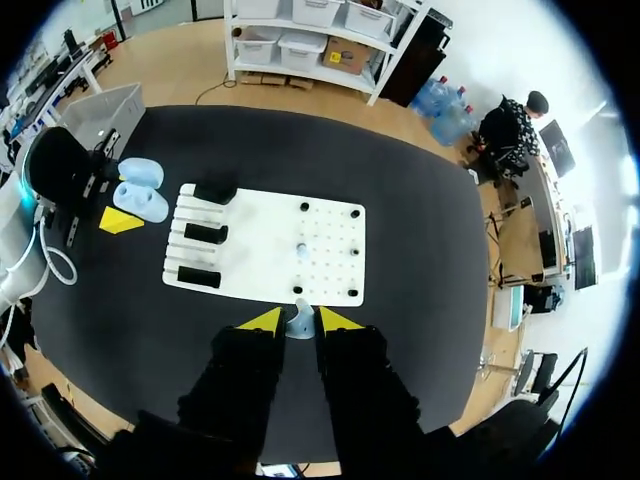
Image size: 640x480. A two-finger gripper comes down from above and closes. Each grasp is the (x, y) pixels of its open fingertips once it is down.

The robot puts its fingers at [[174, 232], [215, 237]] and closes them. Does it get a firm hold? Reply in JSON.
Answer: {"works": false, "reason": "finger_hits_object"}

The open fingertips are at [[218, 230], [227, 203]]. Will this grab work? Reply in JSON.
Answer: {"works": false, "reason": "finger_hits_object"}

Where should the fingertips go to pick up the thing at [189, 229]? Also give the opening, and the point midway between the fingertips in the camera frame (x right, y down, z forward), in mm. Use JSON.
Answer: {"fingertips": [[206, 250], [212, 221]], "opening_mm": 42, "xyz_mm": [-135, 3, 270]}

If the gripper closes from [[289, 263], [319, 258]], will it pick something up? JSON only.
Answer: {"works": false, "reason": "slips"}

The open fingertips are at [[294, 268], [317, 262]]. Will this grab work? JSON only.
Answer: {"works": false, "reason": "misses"}

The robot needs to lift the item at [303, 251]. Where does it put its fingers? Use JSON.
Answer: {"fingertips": [[287, 253], [316, 247]]}

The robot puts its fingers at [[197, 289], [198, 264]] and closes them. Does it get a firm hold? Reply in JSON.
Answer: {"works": true}

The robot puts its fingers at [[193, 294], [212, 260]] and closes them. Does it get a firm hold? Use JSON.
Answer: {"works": true}

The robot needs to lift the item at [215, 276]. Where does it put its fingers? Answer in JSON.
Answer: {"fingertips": [[201, 293], [205, 262]]}

